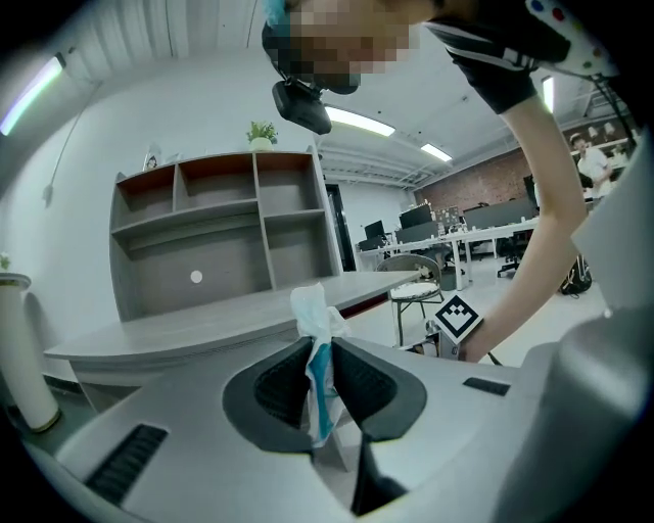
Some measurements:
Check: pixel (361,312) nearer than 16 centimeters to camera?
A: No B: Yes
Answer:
A
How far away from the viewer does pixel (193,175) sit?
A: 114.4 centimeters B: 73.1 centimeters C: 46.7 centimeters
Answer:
C
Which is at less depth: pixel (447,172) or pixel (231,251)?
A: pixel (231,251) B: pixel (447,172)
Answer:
A
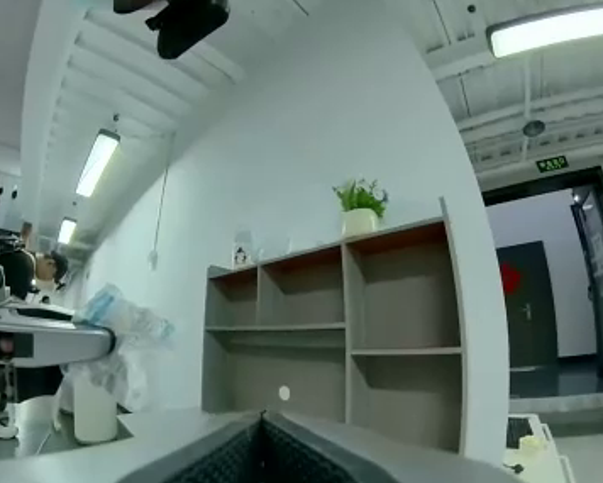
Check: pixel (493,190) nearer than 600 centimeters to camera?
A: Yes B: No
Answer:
A
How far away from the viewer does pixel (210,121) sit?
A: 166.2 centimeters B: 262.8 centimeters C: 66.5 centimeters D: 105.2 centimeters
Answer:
A
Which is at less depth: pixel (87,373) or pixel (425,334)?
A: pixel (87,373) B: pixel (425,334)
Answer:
A
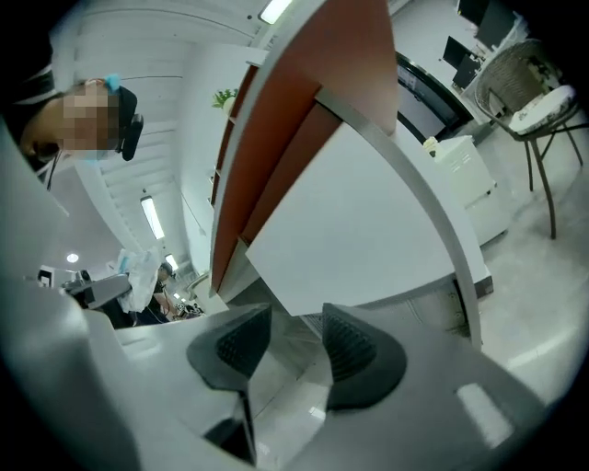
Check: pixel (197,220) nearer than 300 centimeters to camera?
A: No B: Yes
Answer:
B
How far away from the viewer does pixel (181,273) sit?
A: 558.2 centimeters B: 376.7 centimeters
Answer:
B
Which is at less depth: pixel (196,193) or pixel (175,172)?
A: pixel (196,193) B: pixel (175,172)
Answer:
A
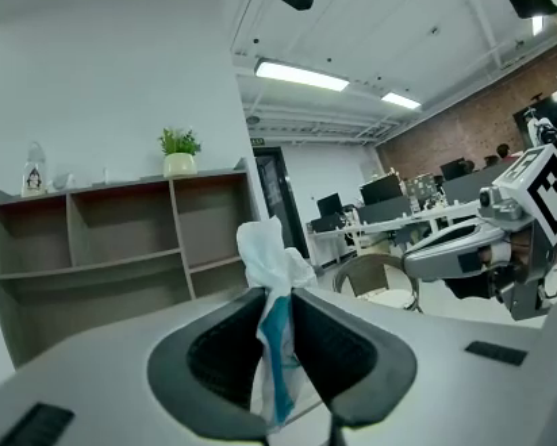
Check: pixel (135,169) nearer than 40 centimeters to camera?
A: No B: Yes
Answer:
A
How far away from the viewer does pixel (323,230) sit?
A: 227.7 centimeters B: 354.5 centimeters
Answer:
B
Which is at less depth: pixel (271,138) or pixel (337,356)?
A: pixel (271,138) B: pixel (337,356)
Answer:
B
